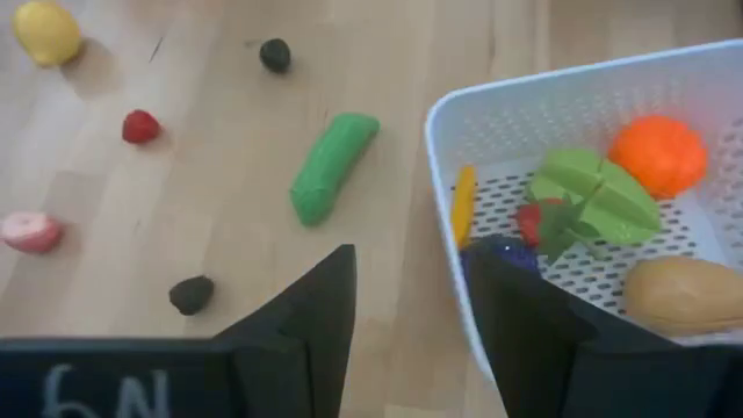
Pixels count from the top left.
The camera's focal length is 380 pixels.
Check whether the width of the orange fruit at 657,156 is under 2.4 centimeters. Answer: No
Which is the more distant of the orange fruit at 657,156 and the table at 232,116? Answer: The table
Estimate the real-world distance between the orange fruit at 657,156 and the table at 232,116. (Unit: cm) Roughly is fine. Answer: 29 centimeters
